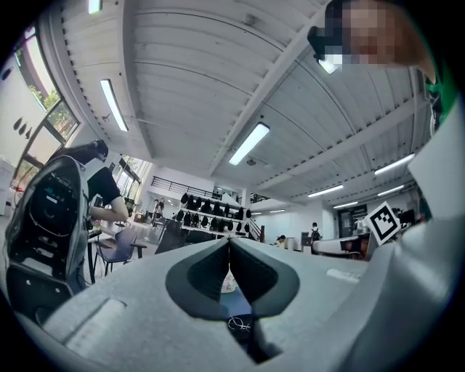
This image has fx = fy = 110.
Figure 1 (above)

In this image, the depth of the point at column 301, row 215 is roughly 16.4 feet.
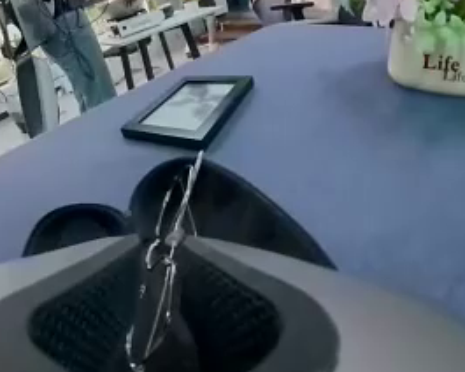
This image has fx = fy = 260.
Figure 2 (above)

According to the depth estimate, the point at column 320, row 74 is 1.2 feet from the camera.
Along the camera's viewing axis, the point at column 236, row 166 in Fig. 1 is 10.4 feet out.
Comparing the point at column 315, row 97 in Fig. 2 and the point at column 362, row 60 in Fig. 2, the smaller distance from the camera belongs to the point at column 315, row 97 in Fig. 2.
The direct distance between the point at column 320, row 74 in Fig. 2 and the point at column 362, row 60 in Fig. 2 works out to 0.3 feet.
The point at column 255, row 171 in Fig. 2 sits 0.8 feet from the camera.
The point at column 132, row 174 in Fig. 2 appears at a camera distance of 0.8 feet.
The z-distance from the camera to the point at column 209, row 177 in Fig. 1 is 12.0 feet.
